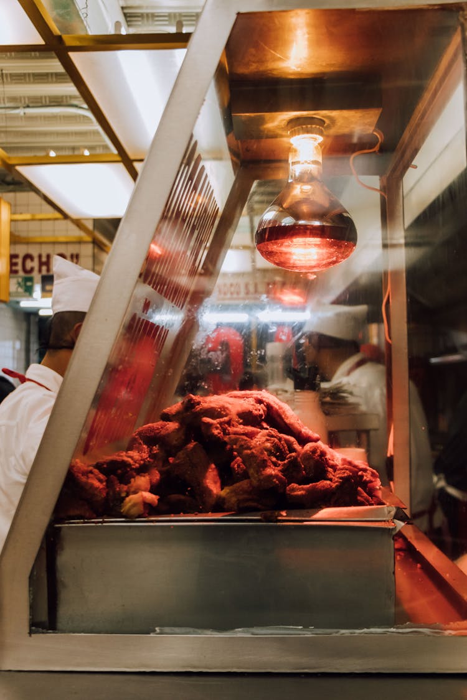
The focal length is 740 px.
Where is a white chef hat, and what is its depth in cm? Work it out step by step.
Position in the image: (338, 321)
Endpoints: (307, 320), (365, 322)
Apparent span = √((365 − 307)² + (322 − 320)²) = 58 px
Physical span ≈ 22.0 cm
Distance from the camera = focal length × physical span ÷ apparent span = 740 × 22.0 ÷ 58 = 280.7 cm
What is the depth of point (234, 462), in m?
2.225
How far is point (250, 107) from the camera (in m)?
2.565
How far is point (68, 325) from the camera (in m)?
3.021
